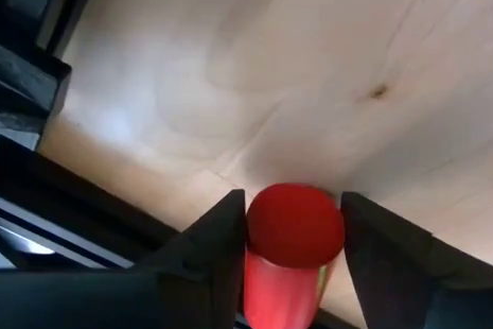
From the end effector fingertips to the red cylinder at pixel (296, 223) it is 0.5 in.
